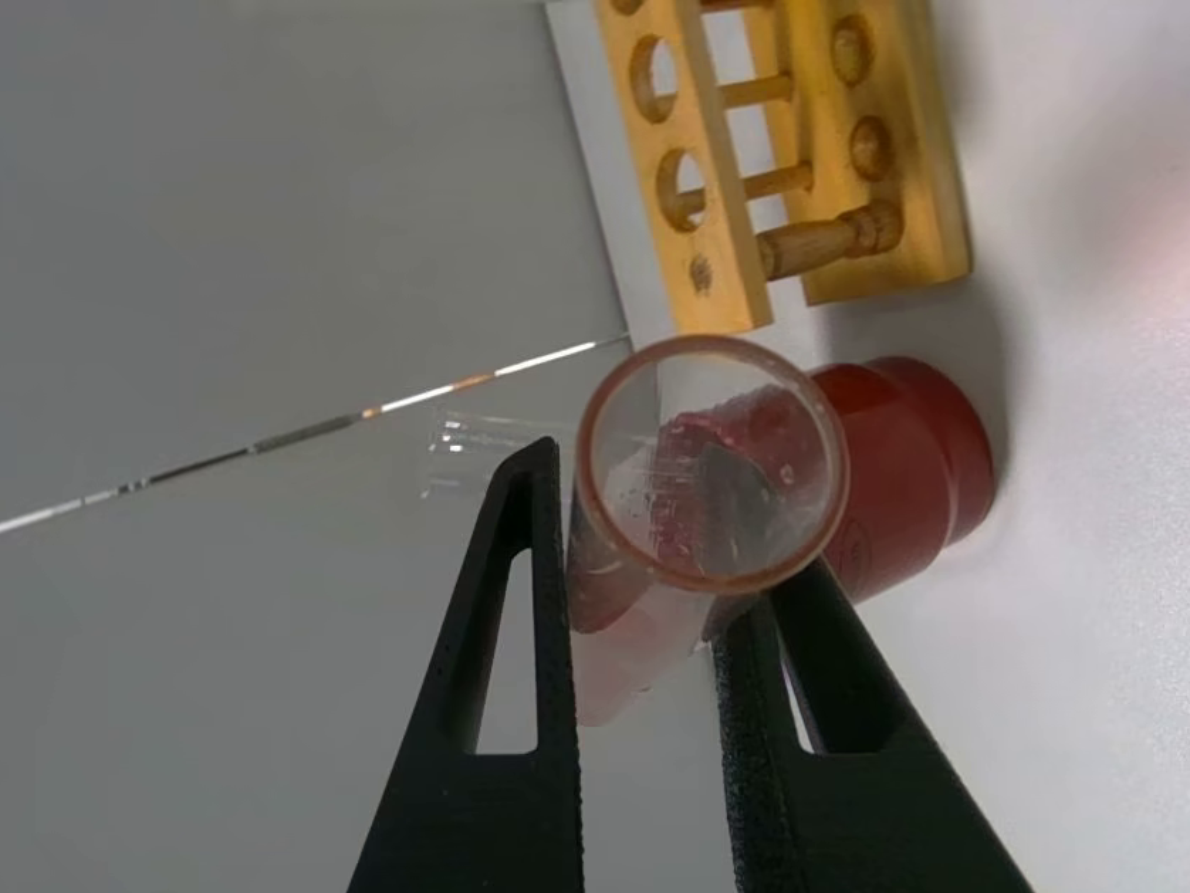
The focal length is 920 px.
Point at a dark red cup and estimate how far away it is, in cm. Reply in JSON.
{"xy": [910, 462], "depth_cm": 27.9}
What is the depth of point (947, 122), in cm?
27.0
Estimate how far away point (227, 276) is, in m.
0.40
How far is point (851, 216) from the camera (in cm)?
27.7
